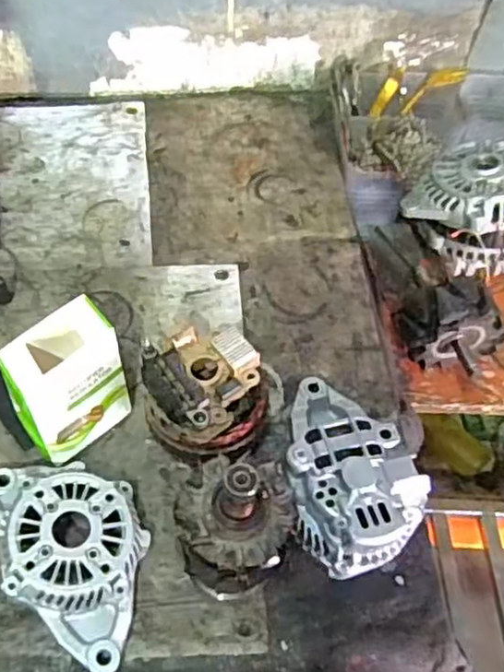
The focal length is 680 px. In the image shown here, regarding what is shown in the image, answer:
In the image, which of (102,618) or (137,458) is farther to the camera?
(137,458)

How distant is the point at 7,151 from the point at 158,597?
1.918 feet

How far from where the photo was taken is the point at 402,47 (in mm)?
948

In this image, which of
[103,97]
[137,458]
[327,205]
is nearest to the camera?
[137,458]

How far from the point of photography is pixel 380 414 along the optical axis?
2.205 feet

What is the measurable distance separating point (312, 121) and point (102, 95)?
298 millimetres

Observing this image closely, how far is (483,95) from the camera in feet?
3.173

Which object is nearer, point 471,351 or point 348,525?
point 348,525

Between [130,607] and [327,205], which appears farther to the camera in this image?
[327,205]

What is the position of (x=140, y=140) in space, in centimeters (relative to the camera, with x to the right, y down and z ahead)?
(-14.8, -25.5, 86.4)

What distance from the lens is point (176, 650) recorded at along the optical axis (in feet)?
1.733

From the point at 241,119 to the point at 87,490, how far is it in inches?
22.01

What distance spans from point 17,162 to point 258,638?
617 millimetres

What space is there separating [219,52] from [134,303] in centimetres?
41.3

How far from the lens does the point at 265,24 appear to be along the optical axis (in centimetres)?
89.3

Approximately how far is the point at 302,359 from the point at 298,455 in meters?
0.148

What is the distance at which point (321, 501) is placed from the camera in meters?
0.560

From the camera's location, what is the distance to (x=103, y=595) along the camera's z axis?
1.725ft

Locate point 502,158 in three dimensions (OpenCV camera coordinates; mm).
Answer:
(279, -203, 805)

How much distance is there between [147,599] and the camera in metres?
0.552

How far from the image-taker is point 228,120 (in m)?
0.901

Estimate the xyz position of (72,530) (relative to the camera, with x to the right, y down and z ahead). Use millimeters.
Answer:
(-159, 170, 577)

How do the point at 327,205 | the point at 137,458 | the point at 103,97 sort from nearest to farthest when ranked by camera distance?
the point at 137,458 < the point at 327,205 < the point at 103,97
